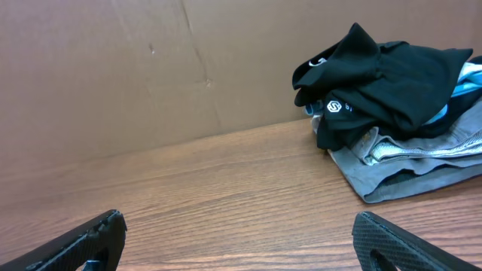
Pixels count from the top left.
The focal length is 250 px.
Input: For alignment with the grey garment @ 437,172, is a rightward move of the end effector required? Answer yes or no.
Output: Yes
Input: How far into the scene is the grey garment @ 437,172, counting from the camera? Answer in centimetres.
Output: Around 31.1cm
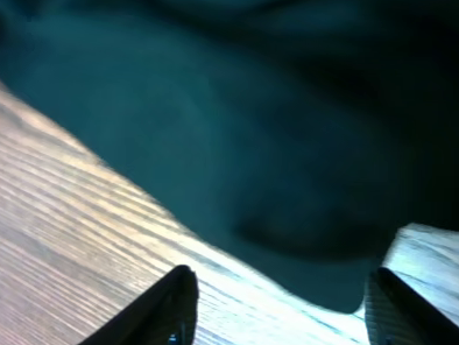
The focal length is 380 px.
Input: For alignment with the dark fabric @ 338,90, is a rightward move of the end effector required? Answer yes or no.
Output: Yes
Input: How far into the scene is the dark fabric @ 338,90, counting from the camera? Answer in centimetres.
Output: Around 12.3cm
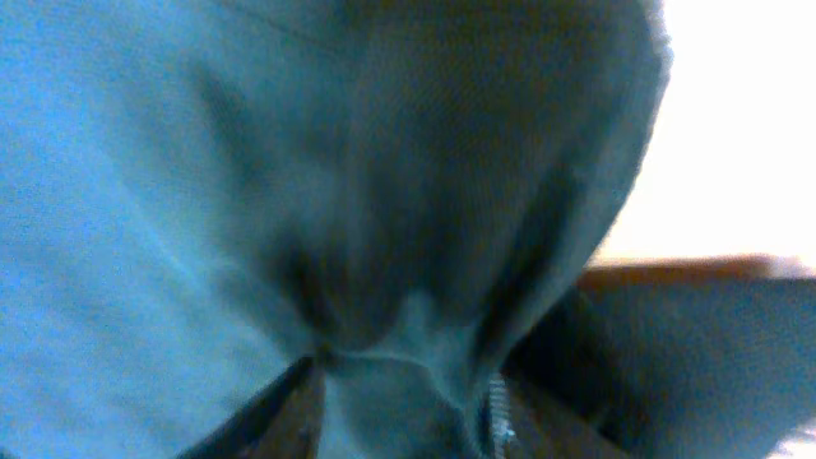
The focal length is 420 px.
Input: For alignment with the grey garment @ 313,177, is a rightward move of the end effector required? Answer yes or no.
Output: No
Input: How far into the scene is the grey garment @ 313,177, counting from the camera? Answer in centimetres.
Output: Around 9.9cm
